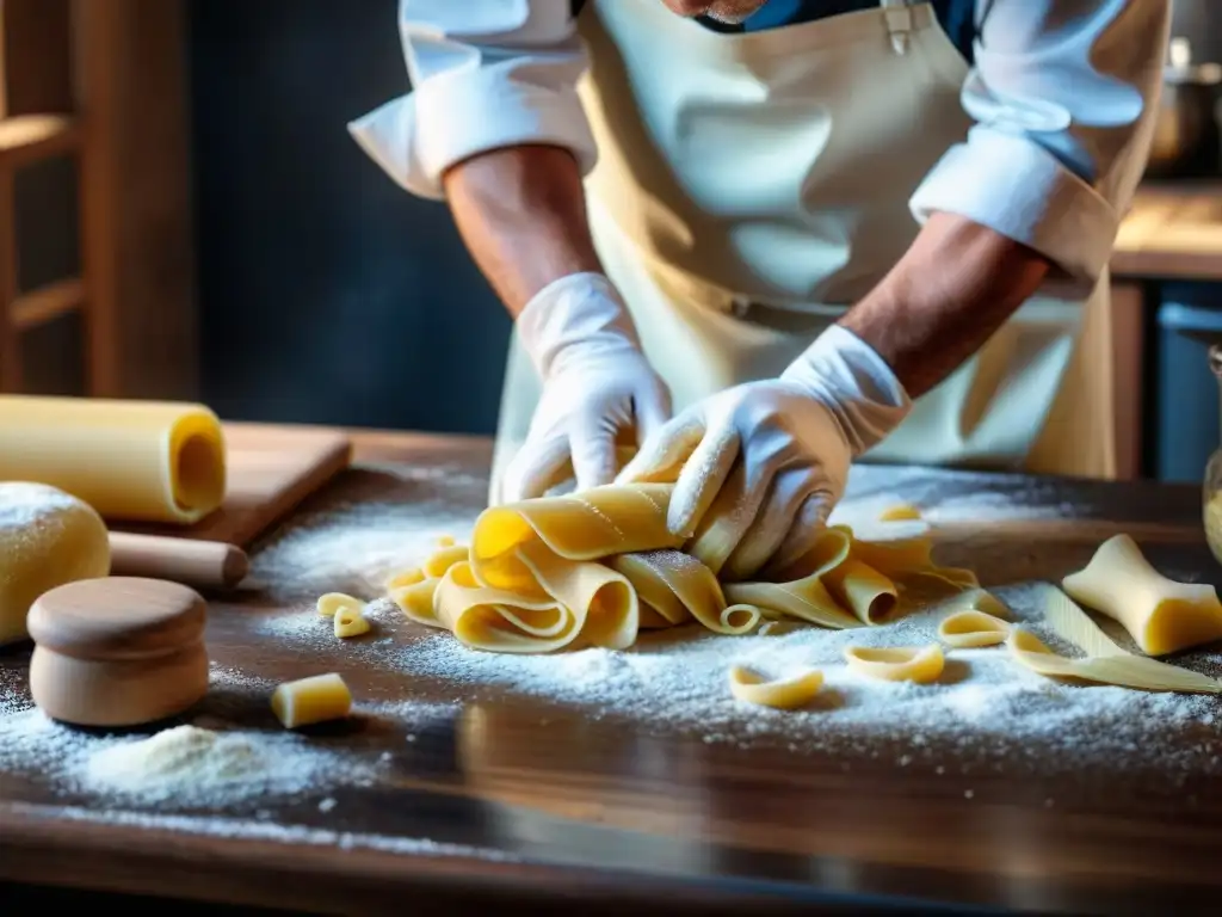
Q1. Depth reading at the white latex glove near 772,455? I need it in metres. Answer in a sentence.
A1. In camera coordinates, the white latex glove near 772,455 has a depth of 1.55 m.

Q2. Estimate the distance that separates the wooden cutting board near 263,479 and the spot at pixel 166,645. I need it in metres. Reply in plain English.
A2. Straight-line distance, the wooden cutting board near 263,479 to the spot at pixel 166,645: 0.43 m.

Q3. Estimate the camera's range to the spot at pixel 166,645. I need it in metres. Answer in a sentence.
A3. The distance from the camera to the spot at pixel 166,645 comes out to 1.33 m.

Q4. For this image, determine the depth of the wooden cutting board. I need it in metres. Answer in a sentence.
A4. From where the picture was taken, the wooden cutting board is about 1.75 m away.

